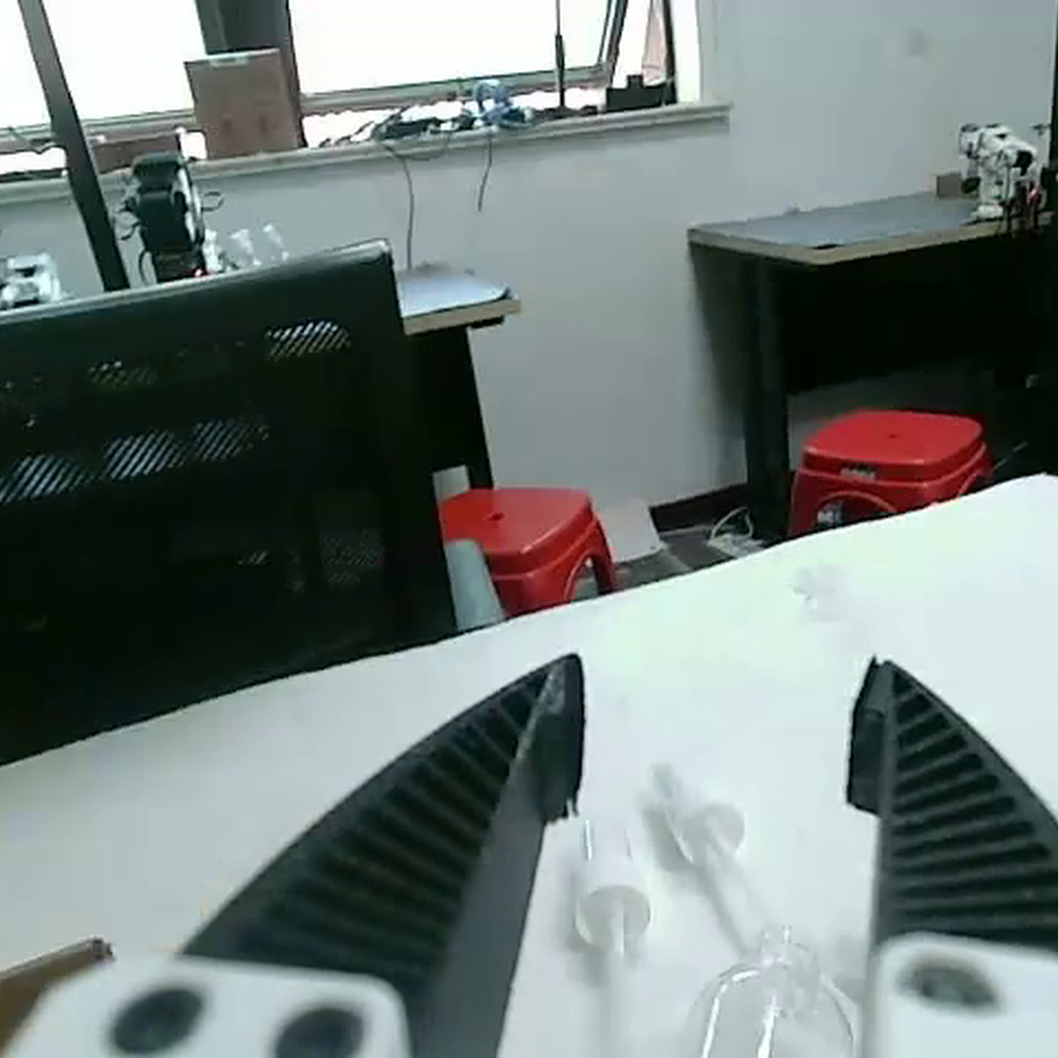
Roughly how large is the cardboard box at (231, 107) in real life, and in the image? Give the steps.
True size ~ 17.1 cm
Edges: (196, 115), (288, 95)
Apparent size = sqrt((288 - 196)**2 + (115 - 95)**2) = 94 px
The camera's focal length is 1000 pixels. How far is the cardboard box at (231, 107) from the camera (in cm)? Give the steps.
Depth = focal length * true size / apparent size = 1000 * 17.1 / 94 = 181.9 cm
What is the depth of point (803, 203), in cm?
229.9
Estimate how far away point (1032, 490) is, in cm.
63.3
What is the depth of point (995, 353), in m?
2.282
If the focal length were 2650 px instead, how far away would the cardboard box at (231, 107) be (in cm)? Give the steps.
Depth = focal length * true size / apparent size = 2650 * 17.1 / 94 = 482.1 cm
